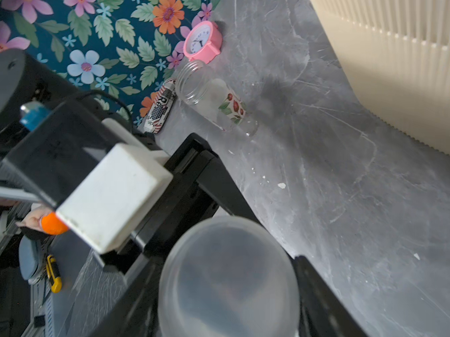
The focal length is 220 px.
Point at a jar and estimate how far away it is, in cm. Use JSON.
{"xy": [203, 90], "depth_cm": 33.2}
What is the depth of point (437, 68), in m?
0.152
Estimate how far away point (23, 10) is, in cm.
49.2
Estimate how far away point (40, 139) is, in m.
0.082
